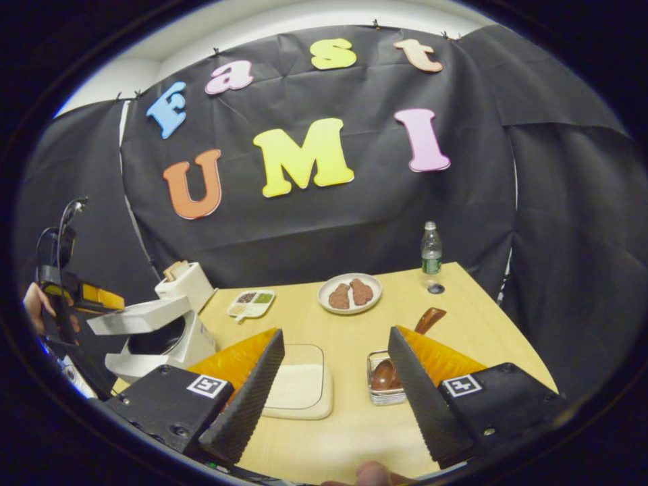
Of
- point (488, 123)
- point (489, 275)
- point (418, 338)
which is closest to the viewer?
point (418, 338)

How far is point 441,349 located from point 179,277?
2.706 feet

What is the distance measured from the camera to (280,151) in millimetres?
779

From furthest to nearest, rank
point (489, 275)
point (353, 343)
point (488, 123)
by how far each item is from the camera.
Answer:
point (489, 275) > point (488, 123) > point (353, 343)

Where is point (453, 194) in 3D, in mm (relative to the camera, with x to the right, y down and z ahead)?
(520, -229, 743)

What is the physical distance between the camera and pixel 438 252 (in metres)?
0.56

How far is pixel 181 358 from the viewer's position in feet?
0.91

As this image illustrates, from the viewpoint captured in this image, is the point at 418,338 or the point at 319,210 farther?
the point at 319,210

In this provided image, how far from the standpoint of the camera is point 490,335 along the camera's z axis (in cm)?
34.5

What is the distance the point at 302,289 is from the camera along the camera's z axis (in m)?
0.76

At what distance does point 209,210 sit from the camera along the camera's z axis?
83.1cm

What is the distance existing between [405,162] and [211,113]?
2.861ft

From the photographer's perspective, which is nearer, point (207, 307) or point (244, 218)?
point (207, 307)

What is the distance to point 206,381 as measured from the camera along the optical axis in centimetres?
6.3

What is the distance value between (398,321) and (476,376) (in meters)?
0.49

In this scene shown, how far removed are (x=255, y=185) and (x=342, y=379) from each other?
795 mm

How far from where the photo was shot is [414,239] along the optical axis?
81.9 cm

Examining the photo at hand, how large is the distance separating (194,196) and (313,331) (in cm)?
77.9

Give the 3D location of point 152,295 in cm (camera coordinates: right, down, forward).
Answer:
(-86.5, 28.8, 80.1)

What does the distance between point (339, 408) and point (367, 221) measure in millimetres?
702

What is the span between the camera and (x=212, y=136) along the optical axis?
2.425 ft

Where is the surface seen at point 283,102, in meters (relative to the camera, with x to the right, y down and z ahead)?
(-0.175, -0.666, 0.711)
